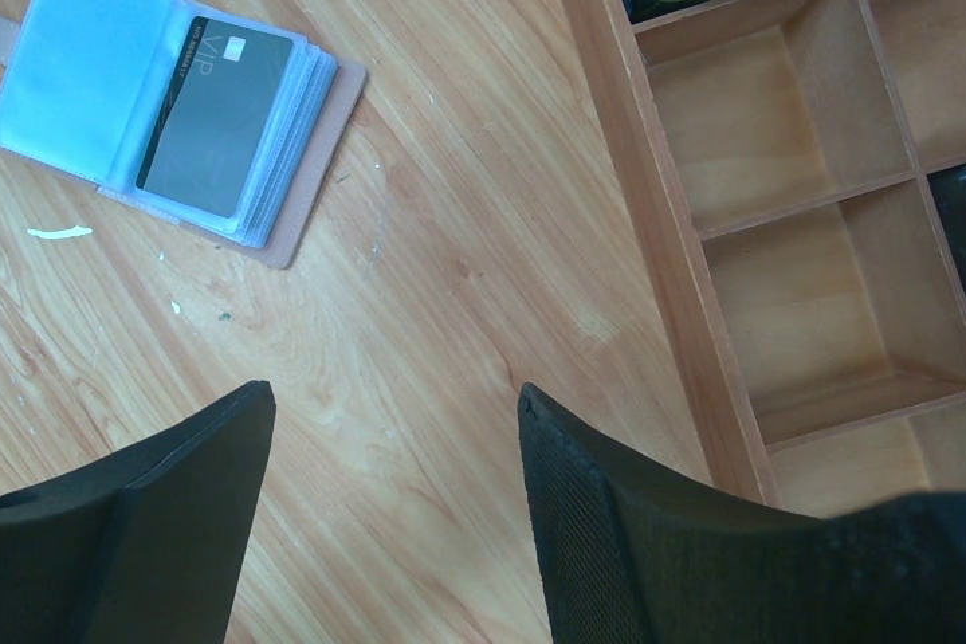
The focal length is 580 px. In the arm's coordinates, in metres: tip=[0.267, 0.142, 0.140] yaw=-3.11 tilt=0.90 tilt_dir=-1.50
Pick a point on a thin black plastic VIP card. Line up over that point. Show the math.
Thin black plastic VIP card: at (218, 103)
Spot straight below the gripper: (412, 369)
Offset right in the picture ≈ -0.087 m
Offset up in the picture ≈ 0.121 m
Picture right, in the arm's axes = (cos(yaw), sin(yaw)) = (cos(-3.11), sin(-3.11)) = (-1.000, -0.032)
Picture up, in the arm's axes = (-sin(yaw), cos(yaw)) = (0.032, -1.000)
Move = offset right * picture right + offset up * picture up = -0.087 * (-1.000, -0.032) + 0.121 * (0.032, -1.000) = (0.091, -0.118) m
Target = tip + move = (0.267, 0.142) + (0.091, -0.118) = (0.358, 0.024) m
Distance to move = sqrt(0.091^2 + (-0.118)^2) = 0.149 m
Already lined up (within 0.02 m)? 0.149 >= 0.02, so no
